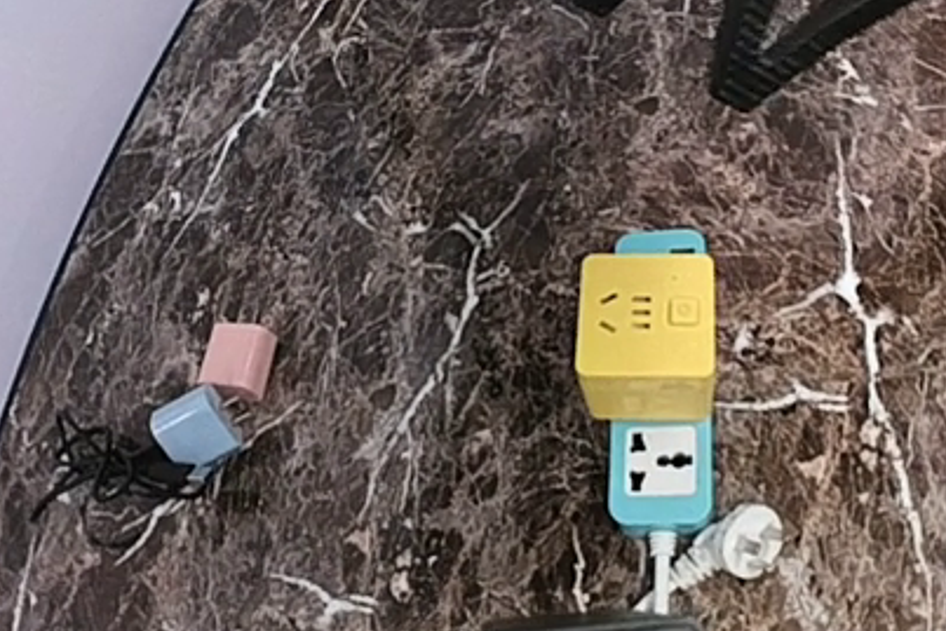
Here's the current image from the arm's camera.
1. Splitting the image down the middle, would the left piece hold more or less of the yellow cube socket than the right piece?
less
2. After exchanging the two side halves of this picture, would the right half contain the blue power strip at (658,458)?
no
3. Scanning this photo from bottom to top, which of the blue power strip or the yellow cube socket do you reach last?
the yellow cube socket
